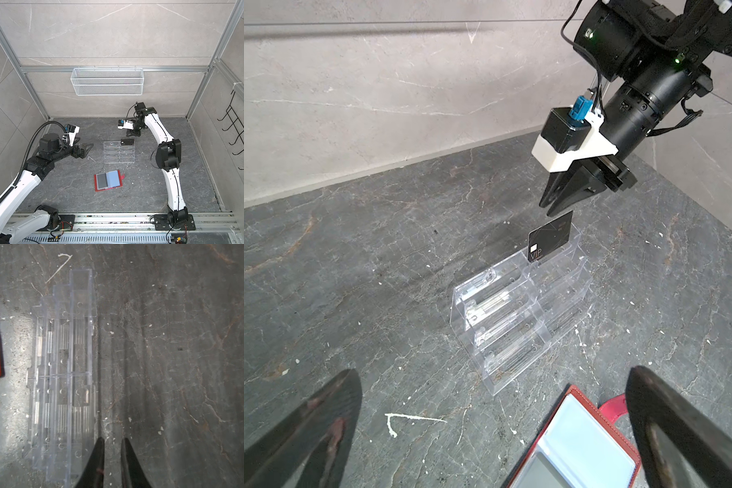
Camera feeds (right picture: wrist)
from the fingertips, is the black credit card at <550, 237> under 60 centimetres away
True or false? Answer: True
